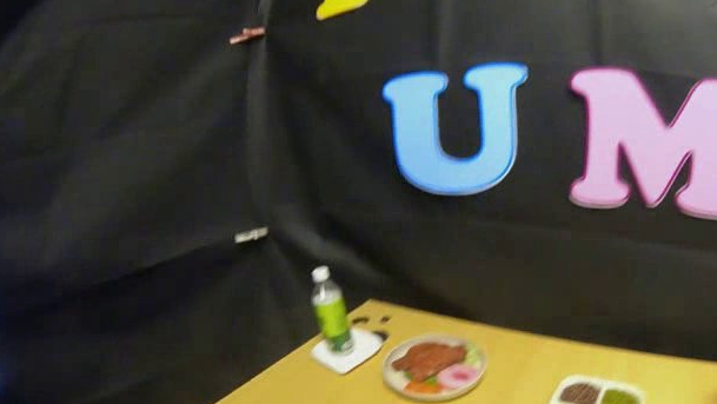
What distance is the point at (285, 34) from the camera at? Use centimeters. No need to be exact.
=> 112cm
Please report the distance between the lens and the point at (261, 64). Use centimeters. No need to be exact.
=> 119cm
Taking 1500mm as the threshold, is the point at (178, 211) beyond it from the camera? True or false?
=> false
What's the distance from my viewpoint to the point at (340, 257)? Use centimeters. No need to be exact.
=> 116cm
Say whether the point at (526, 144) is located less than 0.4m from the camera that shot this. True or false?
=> false
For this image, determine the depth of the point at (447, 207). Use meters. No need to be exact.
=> 0.88m
